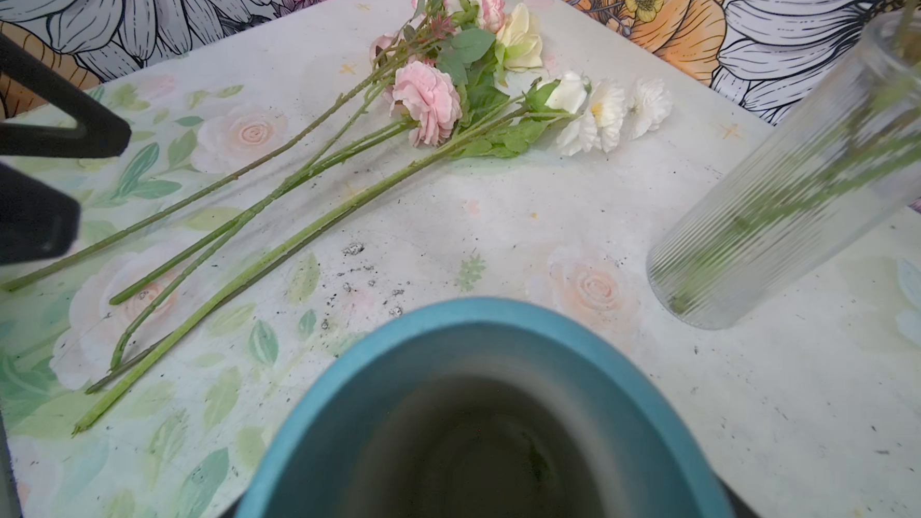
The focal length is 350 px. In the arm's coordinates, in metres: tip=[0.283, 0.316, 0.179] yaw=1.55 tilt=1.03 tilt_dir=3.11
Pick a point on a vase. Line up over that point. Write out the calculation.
Vase: at (893, 122)
Going straight down, the gripper lands at: (477, 457)
Gap right in the picture ≈ 0.179 m
Gap up in the picture ≈ 0.113 m
Picture right, in the arm's axes = (cos(yaw), sin(yaw)) = (cos(1.55), sin(1.55)) = (0.021, 1.000)
Picture up, in the arm's axes = (-sin(yaw), cos(yaw)) = (-1.000, 0.021)
Move = gap right × picture right + gap up × picture up = 0.179 × (0.021, 1.000) + 0.113 × (-1.000, 0.021) = (-0.109, 0.181) m
Target = tip + move = (0.283, 0.316) + (-0.109, 0.181) = (0.174, 0.497) m
Distance to move = √((-0.109)² + 0.181²) = 0.211 m
Lined up to begin with (within 0.02 m)? 0.211 ≥ 0.02, so no
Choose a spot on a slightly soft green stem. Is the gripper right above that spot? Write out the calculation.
Slightly soft green stem: at (271, 260)
Going straight down, the gripper lands at: (477, 457)
Gap right in the picture ≈ -0.174 m
Gap up in the picture ≈ 0.132 m
Picture right, in the arm's axes = (cos(yaw), sin(yaw)) = (cos(1.55), sin(1.55)) = (0.021, 1.000)
Picture up, in the arm's axes = (-sin(yaw), cos(yaw)) = (-1.000, 0.021)
Move = gap right × picture right + gap up × picture up = -0.174 × (0.021, 1.000) + 0.132 × (-1.000, 0.021) = (-0.136, -0.171) m
Target = tip + move = (0.283, 0.316) + (-0.136, -0.171) = (0.147, 0.145) m
Distance to move = √((-0.136)² + (-0.171)²) = 0.218 m
Lined up (within 0.02 m)? 0.218 ≥ 0.02, so no
